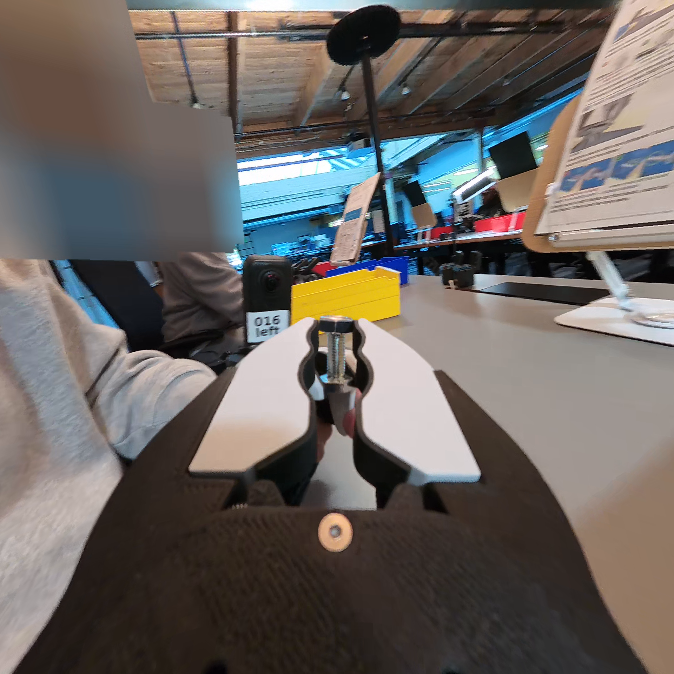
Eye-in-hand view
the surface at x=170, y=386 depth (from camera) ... 32.6 centimetres
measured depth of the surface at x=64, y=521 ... 22.3 centimetres
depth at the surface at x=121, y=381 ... 33.9 centimetres
